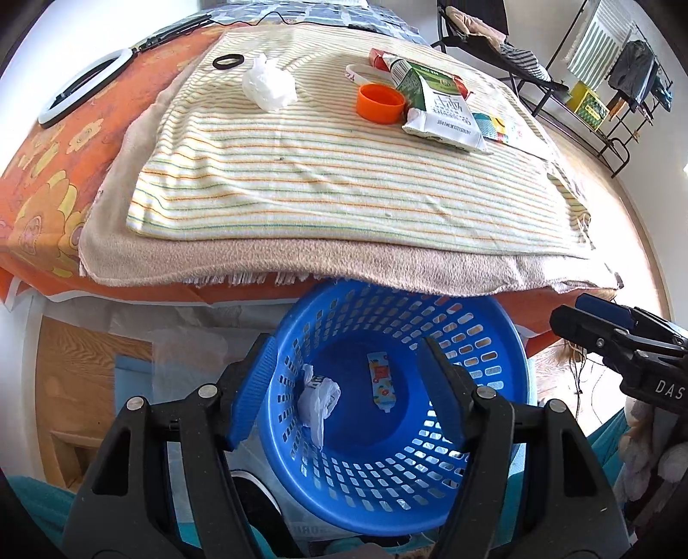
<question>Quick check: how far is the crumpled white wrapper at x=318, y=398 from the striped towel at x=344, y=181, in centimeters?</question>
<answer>28.2</answer>
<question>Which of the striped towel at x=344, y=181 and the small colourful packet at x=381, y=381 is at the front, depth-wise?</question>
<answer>striped towel</answer>
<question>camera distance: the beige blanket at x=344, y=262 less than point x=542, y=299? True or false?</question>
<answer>true</answer>
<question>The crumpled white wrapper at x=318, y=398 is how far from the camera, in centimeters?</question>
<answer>33.0</answer>
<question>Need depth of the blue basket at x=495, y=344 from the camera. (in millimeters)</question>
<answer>239</answer>
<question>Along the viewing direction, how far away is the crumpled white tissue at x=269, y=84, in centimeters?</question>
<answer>17.1</answer>
